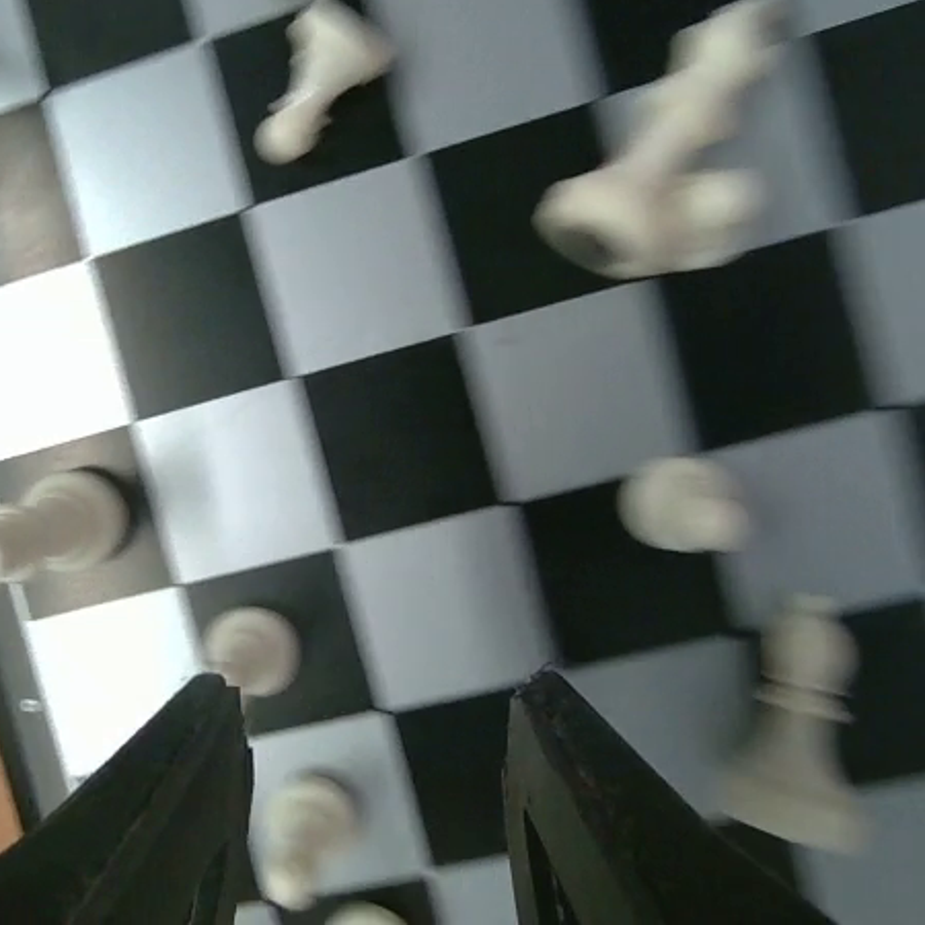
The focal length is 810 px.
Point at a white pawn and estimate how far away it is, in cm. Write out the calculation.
Position in the image: (788, 790)
Edge pixels: (783, 616), (796, 842)
Size in pixels = √((796 − 783)² + (842 − 616)²) = 226 px
True size ≈ 3.5 cm
Distance from the camera = focal length × true size ÷ size in pixels = 810 × 3.5 ÷ 226 = 12.5 cm
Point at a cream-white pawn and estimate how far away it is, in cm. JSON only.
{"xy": [66, 525], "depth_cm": 14.0}
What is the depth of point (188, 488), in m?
0.149
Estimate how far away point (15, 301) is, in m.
0.152
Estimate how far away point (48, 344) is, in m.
0.151
